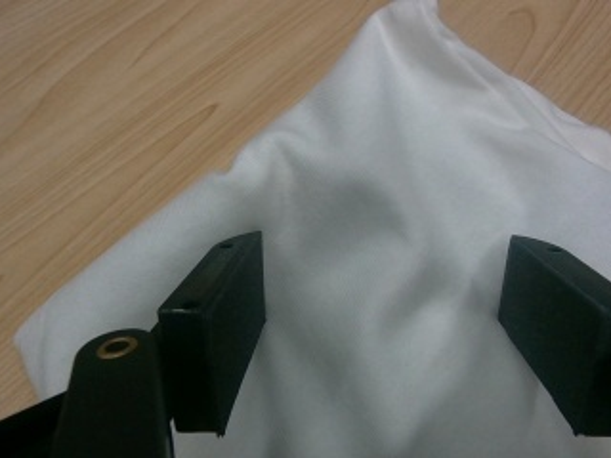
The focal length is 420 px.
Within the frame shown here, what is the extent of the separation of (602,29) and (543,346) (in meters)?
0.14

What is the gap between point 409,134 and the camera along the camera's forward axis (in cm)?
11.5

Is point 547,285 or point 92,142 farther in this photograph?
point 92,142

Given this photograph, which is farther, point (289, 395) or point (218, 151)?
point (218, 151)

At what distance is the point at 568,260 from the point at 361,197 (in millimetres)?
52

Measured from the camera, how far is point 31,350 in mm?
126

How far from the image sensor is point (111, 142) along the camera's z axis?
16.2 cm

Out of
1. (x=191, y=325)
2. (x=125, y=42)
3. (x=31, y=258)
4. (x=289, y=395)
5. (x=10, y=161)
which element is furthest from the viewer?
(x=125, y=42)

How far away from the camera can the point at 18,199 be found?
0.514ft

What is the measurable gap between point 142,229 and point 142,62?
0.330 feet

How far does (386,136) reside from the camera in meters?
0.12

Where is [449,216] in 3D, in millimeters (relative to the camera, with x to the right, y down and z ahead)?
(36, -3, 99)

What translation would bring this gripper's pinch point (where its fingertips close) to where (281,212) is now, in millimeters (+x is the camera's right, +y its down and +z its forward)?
(-27, -12, 3)

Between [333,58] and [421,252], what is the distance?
0.10m

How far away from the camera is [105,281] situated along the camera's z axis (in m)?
0.10

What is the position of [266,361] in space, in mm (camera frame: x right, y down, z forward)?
(-9, 31, 97)

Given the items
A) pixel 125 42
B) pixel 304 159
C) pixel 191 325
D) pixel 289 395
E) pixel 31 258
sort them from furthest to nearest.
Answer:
pixel 125 42 > pixel 31 258 > pixel 304 159 > pixel 289 395 > pixel 191 325

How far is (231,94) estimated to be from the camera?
0.537 feet

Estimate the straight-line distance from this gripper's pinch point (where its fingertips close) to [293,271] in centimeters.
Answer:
2.4

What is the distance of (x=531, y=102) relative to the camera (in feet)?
0.37

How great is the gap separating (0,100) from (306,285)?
164mm

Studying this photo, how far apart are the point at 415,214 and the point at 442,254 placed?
0.041 ft

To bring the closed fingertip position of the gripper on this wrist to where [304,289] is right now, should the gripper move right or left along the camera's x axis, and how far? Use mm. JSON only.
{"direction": "left", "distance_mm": 20}

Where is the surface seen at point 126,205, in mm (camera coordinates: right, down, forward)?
(-60, -8, 147)

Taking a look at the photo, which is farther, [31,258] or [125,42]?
[125,42]

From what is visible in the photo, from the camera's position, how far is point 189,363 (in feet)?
0.23

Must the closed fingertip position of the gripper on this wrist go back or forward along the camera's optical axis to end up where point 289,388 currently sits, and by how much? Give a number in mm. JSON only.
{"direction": "back", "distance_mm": 19}
